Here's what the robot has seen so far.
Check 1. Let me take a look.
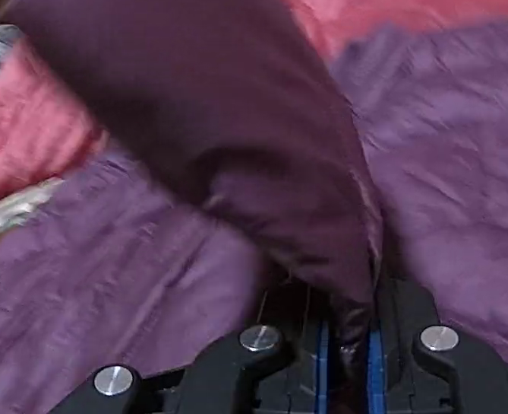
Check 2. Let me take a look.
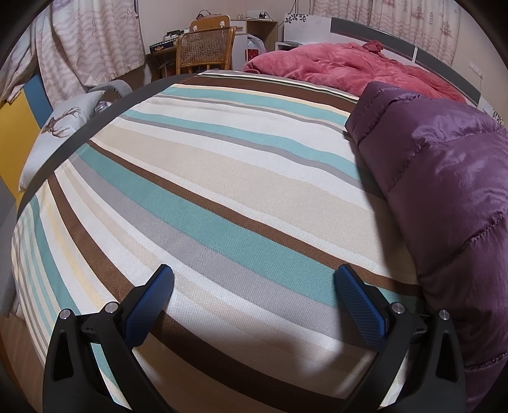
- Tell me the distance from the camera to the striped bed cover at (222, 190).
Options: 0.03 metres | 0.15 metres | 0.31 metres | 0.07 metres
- 0.15 metres
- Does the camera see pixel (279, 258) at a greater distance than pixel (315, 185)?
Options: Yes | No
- No
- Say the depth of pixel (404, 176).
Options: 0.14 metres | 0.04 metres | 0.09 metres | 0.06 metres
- 0.09 metres
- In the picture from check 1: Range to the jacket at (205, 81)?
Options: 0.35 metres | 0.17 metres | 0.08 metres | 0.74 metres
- 0.08 metres
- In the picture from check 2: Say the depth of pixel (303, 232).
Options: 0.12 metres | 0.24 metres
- 0.12 metres
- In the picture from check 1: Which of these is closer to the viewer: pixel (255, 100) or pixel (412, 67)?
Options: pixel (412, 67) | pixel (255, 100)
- pixel (255, 100)
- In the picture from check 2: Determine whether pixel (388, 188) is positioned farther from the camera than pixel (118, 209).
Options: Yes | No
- No
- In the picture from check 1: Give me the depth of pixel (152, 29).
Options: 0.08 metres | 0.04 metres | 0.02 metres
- 0.08 metres
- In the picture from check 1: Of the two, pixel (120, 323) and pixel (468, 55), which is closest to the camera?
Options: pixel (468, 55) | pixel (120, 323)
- pixel (120, 323)
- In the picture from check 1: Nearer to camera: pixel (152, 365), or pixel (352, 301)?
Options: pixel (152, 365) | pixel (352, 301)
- pixel (352, 301)
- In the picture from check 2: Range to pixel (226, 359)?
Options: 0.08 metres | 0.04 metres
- 0.08 metres
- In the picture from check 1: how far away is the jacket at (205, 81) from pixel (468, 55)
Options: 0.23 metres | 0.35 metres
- 0.23 metres
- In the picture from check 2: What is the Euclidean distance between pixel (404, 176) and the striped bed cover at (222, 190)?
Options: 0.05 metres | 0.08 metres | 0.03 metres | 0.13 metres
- 0.13 metres
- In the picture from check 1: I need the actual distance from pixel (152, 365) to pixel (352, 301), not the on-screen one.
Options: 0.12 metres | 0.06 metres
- 0.12 metres
